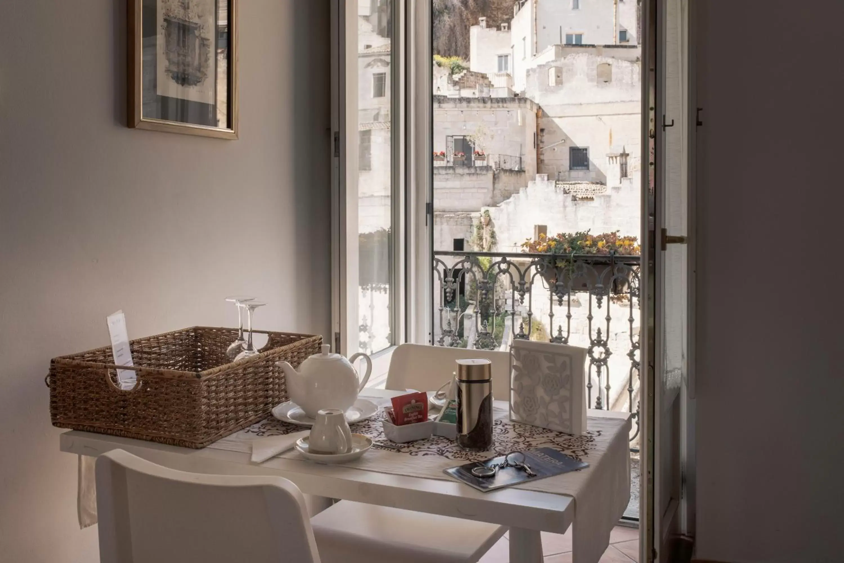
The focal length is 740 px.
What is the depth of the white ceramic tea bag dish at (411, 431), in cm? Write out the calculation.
Opposite edges: (383, 432), (433, 431)
Actual size ~ 10.4 cm
Apparent size = sqrt((433 - 383)**2 + (432 - 431)**2) = 50 px
Distance from the camera = focal length * actual size / apparent size = 740 * 10.4 / 50 = 153.9 cm
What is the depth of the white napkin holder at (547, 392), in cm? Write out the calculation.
Opposite edges: (547, 342), (547, 429)
Actual size ~ 19.1 cm
Apparent size = 429 - 342 = 87 px
Distance from the camera = focal length * actual size / apparent size = 740 * 19.1 / 87 = 162.5 cm
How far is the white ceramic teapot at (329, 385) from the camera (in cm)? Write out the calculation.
Opposite edges: (275, 364), (372, 364)
Actual size ~ 21.2 cm
Apparent size = 372 - 275 = 97 px
Distance from the camera = focal length * actual size / apparent size = 740 * 21.2 / 97 = 161.7 cm
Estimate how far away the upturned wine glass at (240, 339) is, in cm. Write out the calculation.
Opposite edges: (241, 296), (230, 360)
Actual size ~ 15.6 cm
Apparent size = sqrt((241 - 230)**2 + (360 - 296)**2) = 65 px
Distance from the camera = focal length * actual size / apparent size = 740 * 15.6 / 65 = 177.6 cm
